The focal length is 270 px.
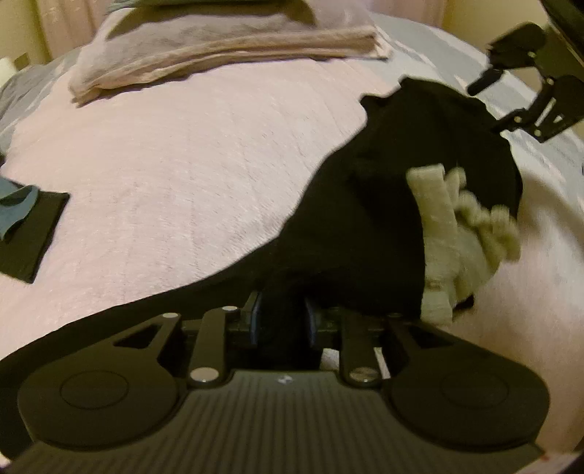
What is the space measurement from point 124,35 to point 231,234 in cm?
50.6

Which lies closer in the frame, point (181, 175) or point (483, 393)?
point (483, 393)

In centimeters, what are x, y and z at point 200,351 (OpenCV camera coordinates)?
(-2.5, 3.3, 7.3)

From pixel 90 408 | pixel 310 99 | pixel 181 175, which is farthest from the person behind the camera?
pixel 310 99

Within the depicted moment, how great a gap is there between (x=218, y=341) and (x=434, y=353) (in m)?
0.07

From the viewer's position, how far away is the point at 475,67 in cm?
55.4

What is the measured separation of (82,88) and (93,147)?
244mm

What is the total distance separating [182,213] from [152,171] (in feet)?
0.26

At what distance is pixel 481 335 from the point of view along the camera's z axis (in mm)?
166

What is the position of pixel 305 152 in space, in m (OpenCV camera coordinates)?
(0.021, -0.091, 0.276)

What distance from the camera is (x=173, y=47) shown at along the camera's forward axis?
1.285 feet

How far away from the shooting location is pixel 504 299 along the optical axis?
18.1 centimetres

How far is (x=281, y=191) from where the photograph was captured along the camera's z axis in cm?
24.4

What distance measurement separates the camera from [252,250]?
206mm

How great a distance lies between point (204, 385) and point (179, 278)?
0.15 m

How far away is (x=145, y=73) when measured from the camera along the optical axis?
0.40 m

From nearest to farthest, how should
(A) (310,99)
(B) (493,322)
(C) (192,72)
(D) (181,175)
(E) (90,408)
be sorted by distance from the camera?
(E) (90,408), (B) (493,322), (D) (181,175), (A) (310,99), (C) (192,72)

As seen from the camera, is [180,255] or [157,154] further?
[157,154]

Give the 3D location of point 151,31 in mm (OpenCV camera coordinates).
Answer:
(-260, -404, 366)

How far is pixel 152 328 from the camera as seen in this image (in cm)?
8.3

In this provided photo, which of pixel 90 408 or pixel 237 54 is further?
pixel 237 54

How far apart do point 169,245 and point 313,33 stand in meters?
0.52

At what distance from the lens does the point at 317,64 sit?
435 millimetres
